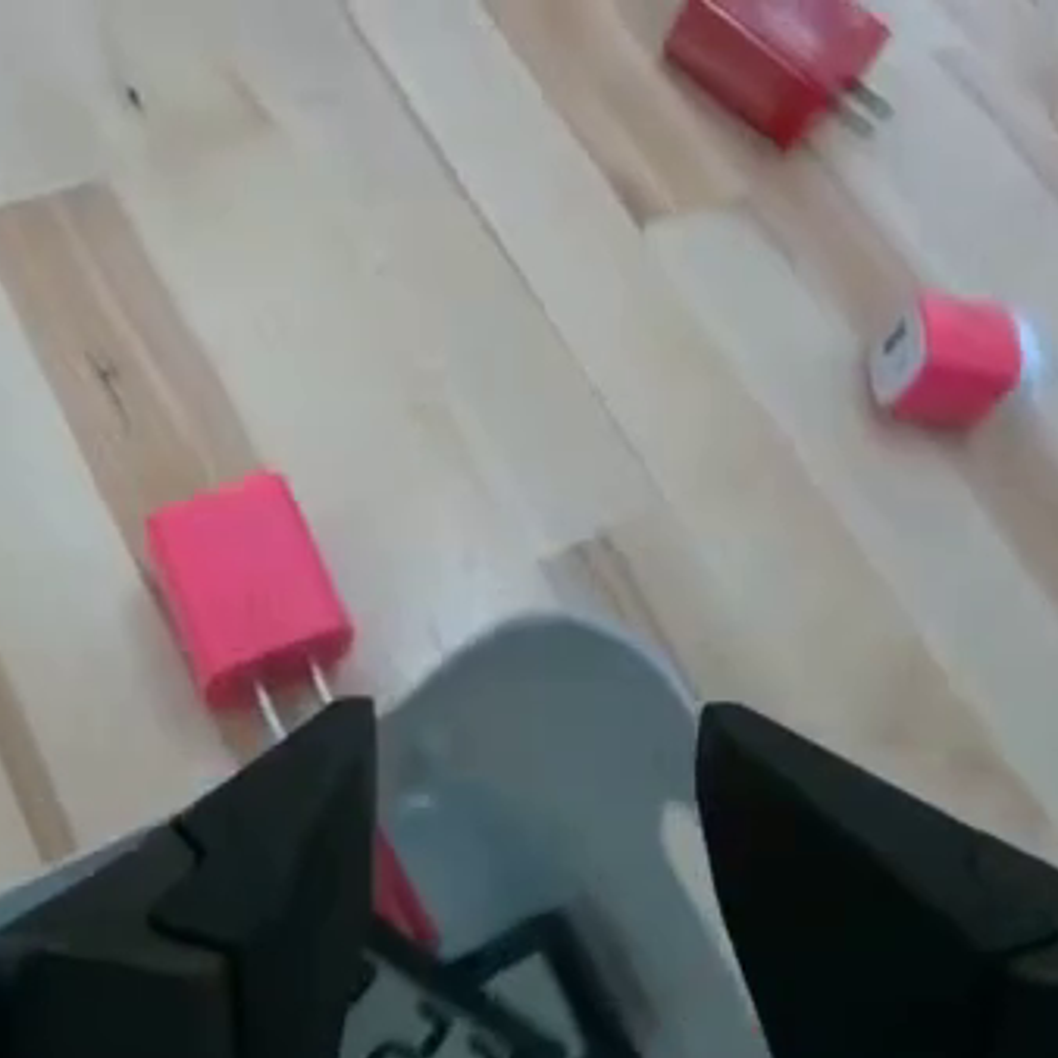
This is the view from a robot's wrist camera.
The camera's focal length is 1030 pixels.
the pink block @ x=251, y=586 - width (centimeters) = 3.4
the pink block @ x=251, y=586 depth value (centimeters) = 21.0
